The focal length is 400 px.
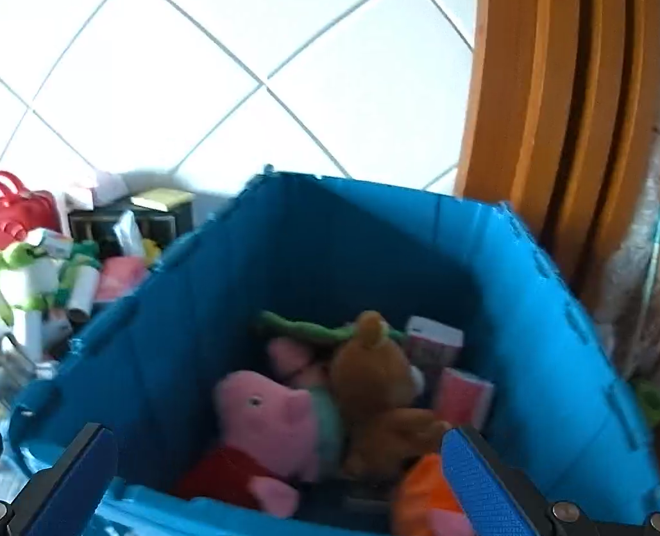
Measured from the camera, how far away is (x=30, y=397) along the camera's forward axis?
16.4cm

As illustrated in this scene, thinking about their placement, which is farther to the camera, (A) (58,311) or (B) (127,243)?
(B) (127,243)

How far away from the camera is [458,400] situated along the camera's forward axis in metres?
0.436

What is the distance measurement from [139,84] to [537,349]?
87.5 cm

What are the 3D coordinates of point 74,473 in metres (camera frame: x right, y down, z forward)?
(-0.060, 0.048, 0.071)

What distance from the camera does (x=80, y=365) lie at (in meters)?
0.202

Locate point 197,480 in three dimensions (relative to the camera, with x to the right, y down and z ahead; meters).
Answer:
(-0.123, 0.202, 0.323)

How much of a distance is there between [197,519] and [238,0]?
867 mm

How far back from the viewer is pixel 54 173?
80.0cm

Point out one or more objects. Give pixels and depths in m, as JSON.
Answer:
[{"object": "blue crate", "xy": [173, 336], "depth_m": 0.319}, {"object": "brown bear", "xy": [379, 379], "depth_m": 0.405}, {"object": "pink pig plush", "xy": [268, 413], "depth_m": 0.353}]

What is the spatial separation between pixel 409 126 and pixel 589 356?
671 millimetres

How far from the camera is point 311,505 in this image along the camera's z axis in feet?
1.348

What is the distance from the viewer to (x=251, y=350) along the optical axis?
1.750 ft

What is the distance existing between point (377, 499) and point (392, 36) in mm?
829

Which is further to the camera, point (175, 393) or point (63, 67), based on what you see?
point (63, 67)

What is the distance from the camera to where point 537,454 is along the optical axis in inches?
11.93

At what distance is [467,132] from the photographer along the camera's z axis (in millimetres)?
762

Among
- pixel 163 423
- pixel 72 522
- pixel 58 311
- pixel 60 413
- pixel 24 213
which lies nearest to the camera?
pixel 72 522
